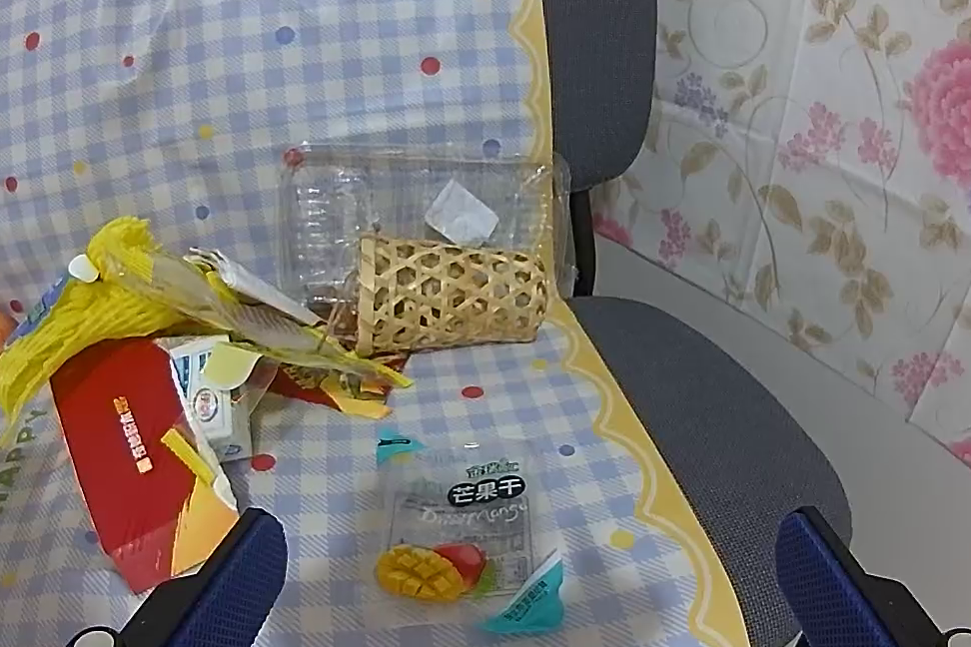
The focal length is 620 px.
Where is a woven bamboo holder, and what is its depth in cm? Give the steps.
Location: (451, 299)
Edges: (359, 294), (548, 299)
Apparent span = √((548 − 359)² + (299 − 294)²) = 189 px
Actual span ≈ 13.2 cm
Depth = focal length × actual span ÷ apparent span = 620 × 13.2 ÷ 189 = 43.3 cm
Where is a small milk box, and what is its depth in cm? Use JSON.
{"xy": [213, 392], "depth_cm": 30.5}
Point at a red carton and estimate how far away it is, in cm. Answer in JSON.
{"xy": [132, 463], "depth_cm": 27.0}
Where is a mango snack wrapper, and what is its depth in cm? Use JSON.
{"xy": [462, 522], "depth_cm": 31.6}
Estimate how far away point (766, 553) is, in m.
0.30
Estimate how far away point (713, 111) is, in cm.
56.0
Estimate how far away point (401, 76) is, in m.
0.44
